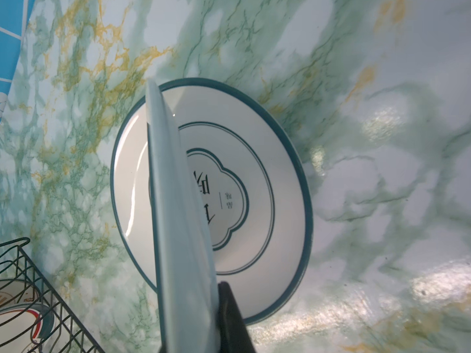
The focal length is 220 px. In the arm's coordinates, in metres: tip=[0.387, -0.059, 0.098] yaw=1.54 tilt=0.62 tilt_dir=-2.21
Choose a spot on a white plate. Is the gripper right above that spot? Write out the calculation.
White plate: at (244, 162)
Where the gripper would land: (255, 231)
Error right in the picture ≈ -0.008 m
Error up in the picture ≈ 0.048 m
Picture right, in the arm's axes = (cos(yaw), sin(yaw)) = (cos(1.54), sin(1.54)) = (0.031, 1.000)
Picture up, in the arm's axes = (-sin(yaw), cos(yaw)) = (-1.000, 0.031)
Move = error right × picture right + error up × picture up = -0.008 × (0.031, 1.000) + 0.048 × (-1.000, 0.031) = (-0.048, -0.007) m
Target = tip + move = (0.387, -0.059) + (-0.048, -0.007) = (0.339, -0.066) m
Distance to move = √((-0.048)² + (-0.007)²) = 0.049 m
Lined up (within 0.02 m)? 0.049 ≥ 0.02, so no
